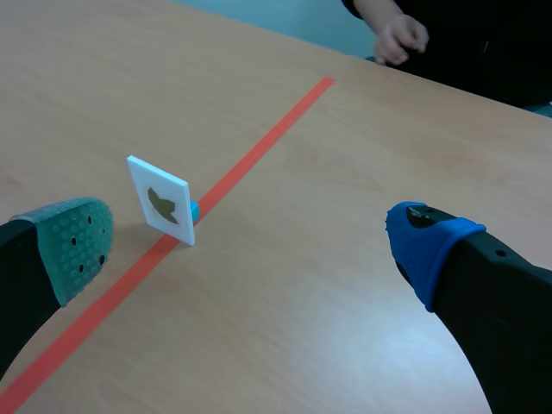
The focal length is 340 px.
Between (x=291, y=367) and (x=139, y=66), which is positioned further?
(x=139, y=66)

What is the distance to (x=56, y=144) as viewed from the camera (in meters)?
0.446

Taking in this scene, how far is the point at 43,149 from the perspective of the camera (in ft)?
1.439

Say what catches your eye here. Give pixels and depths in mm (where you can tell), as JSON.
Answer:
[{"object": "olive-brown leaf", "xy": [162, 206], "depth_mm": 323}, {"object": "pale wooden tabletop", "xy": [328, 276], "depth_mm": 337}, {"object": "small cyan block", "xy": [196, 211]}]

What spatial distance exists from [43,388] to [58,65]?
53.1 centimetres

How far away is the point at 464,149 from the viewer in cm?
46.6

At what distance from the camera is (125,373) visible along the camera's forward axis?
27.4 centimetres

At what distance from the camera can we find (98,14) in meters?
0.702

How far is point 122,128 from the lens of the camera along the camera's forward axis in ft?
1.544

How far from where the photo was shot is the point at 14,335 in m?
0.081

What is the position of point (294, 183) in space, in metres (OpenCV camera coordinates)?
(0.016, -0.027, 0.414)

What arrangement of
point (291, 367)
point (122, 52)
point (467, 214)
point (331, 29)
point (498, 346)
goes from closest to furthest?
point (498, 346), point (291, 367), point (467, 214), point (122, 52), point (331, 29)

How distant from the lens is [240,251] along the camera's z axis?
13.82 inches

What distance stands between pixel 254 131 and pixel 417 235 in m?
0.396

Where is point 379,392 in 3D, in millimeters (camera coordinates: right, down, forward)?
(80, 152, 273)

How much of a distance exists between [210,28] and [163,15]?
124mm

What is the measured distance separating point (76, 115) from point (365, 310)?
47.3 centimetres

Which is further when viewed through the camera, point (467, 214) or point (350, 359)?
point (467, 214)
